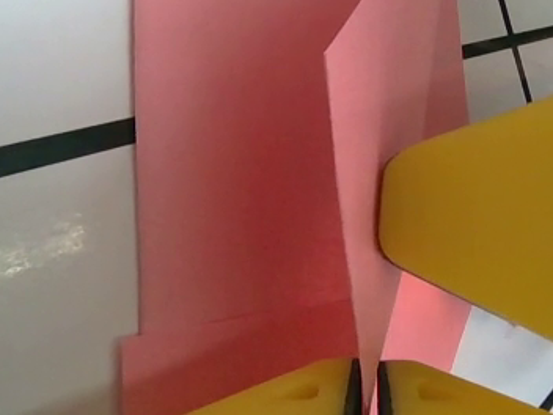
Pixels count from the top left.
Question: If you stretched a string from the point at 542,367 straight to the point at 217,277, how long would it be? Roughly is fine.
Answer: 11cm

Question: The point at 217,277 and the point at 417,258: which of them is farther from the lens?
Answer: The point at 217,277

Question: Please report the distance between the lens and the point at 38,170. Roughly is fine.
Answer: 9cm

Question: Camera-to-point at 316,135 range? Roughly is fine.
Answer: 12cm

